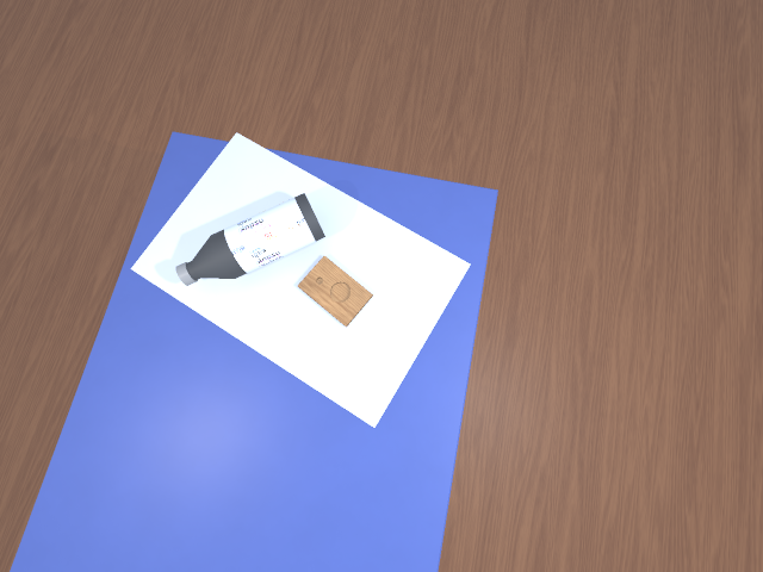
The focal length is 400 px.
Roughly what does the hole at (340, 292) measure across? 2.9 centimeters
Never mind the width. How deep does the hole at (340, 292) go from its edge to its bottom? 0.5 centimeters
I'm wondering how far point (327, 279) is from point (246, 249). 11.5 centimeters
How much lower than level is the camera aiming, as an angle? 77 degrees
